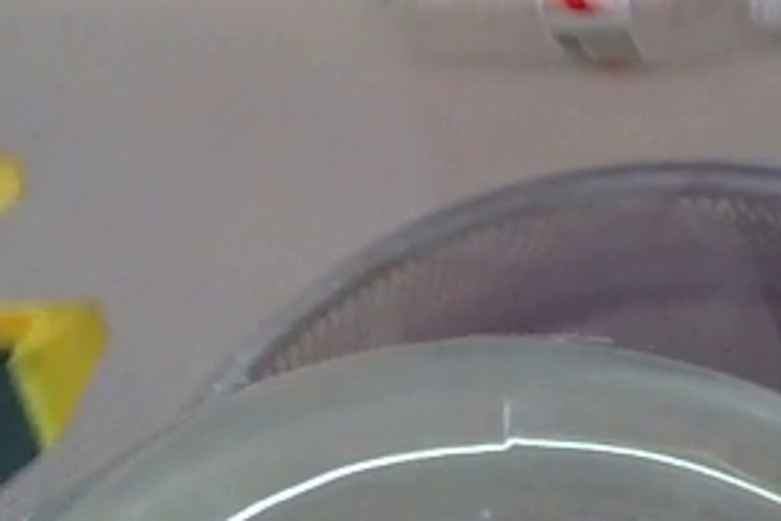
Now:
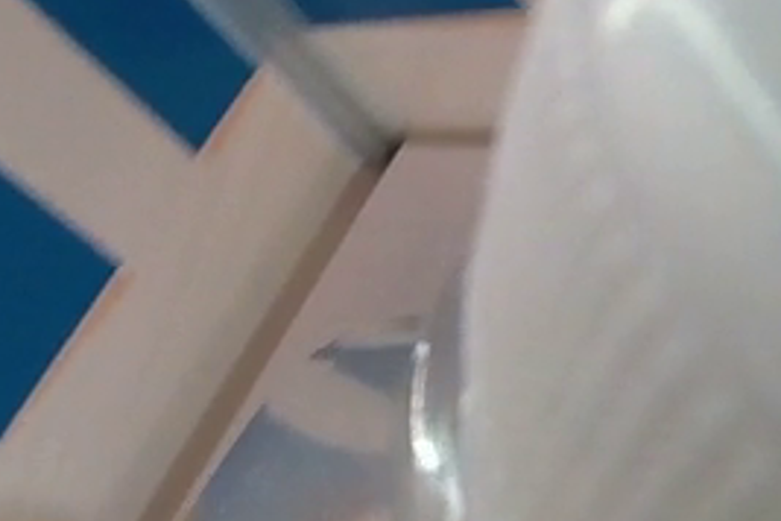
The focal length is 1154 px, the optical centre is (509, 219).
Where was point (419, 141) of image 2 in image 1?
out of view
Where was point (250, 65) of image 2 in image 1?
out of view
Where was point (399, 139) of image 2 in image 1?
out of view
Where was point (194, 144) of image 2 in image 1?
out of view
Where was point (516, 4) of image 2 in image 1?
out of view
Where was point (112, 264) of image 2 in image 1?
out of view
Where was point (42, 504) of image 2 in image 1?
out of view
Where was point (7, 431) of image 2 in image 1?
out of view
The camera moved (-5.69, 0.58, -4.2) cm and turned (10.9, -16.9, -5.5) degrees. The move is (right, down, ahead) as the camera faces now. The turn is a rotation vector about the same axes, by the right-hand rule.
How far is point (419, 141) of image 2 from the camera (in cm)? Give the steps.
Same point in image 1: out of view, so can't triangulate
Estimated depth ≈ 103.1 cm
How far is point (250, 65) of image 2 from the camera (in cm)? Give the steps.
Same point in image 1: out of view, so can't triangulate
Estimated depth ≈ 98.7 cm
